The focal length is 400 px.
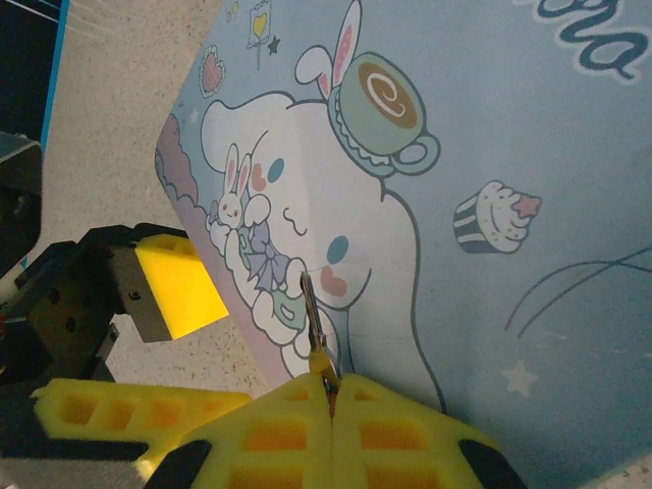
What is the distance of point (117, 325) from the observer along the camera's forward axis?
14.00 inches

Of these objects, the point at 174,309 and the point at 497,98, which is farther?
the point at 174,309

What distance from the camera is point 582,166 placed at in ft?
0.222

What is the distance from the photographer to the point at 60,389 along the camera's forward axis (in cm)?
11.6

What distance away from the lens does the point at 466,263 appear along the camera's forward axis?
0.080 m

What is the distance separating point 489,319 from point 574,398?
18 mm

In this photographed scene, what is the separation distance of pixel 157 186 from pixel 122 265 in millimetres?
161

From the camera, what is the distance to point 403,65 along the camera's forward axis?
9.3 cm

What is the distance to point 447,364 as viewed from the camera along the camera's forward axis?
0.081m

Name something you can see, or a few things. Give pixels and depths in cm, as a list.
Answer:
- key (314,319): 10.3 cm

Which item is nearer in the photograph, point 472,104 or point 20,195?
point 472,104

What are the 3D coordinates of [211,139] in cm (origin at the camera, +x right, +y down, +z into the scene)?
(-4.2, -3.9, 14.3)

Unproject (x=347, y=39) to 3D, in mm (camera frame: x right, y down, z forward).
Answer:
(5, -55, 105)

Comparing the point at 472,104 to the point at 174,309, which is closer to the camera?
the point at 472,104

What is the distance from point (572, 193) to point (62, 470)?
0.132 m

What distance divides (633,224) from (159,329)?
0.203m

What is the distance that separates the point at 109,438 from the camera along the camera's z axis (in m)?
0.107

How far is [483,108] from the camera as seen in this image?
0.080 meters
